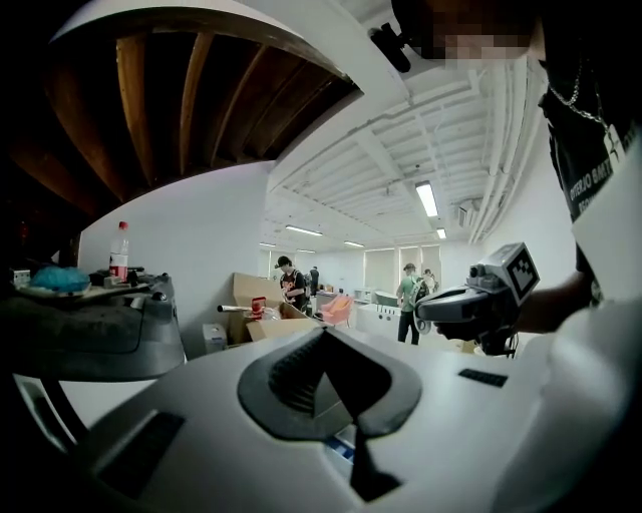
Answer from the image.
Is point (429, 220) at a shallower depth than point (393, 161)?
no
Any idea how far point (189, 333) is from point (228, 322)? (Unit: centimeters) Digits only.
43
Compute the norm of the vector from point (429, 220) to point (236, 181). (Unit: centimeters) Digits only.
423
I'm trying to tell which is farther from the camera, point (228, 322) or point (236, 181).
point (236, 181)
I'd like the distance from the camera to point (189, 333). (Unit: centimeters) Digits only.
104
